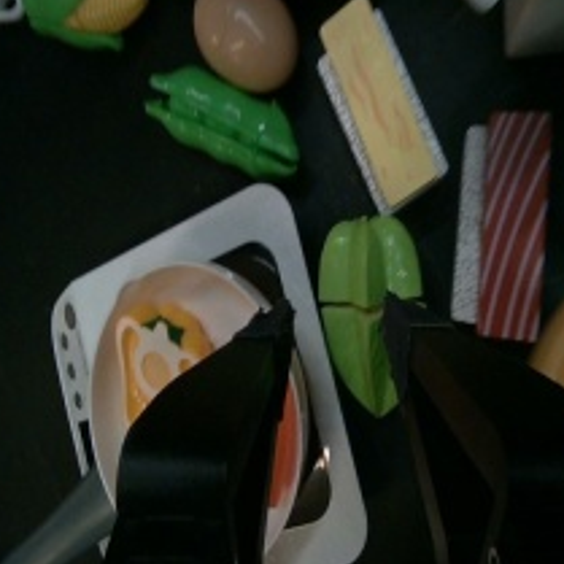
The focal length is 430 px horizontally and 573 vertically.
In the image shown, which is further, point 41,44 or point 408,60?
point 41,44

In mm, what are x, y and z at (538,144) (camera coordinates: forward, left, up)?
(180, -114, 46)

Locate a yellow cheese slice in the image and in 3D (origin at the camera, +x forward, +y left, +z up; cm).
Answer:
[381, 98], at (20.0, -4.8, 6.6)

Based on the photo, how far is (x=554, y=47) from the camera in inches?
7.66

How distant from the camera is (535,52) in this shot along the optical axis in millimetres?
199

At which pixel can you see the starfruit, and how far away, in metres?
(365,308), 0.200 metres

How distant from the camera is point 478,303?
0.19 m

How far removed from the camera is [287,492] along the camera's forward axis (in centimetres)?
19.8

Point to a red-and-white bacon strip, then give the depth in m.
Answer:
(503, 195), 0.185 m

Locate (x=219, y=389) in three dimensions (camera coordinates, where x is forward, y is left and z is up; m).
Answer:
(0.089, 0.013, -0.017)

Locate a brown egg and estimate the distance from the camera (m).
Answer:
(246, 28), 0.216 m

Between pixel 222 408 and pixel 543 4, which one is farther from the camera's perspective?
pixel 543 4

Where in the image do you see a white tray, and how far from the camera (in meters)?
(338, 519), 0.214 meters

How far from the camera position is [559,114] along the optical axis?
0.651 feet

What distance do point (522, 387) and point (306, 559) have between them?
0.17m

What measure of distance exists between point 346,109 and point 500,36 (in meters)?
0.08

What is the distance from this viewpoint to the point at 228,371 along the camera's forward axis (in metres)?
0.10

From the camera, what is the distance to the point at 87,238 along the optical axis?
0.29 meters

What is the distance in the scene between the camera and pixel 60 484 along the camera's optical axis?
0.992 feet

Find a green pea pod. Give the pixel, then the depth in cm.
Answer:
[222, 120], 23.0 cm

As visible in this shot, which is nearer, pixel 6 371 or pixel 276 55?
pixel 276 55

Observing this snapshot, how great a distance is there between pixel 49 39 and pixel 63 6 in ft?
0.15

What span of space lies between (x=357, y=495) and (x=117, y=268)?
0.526ft
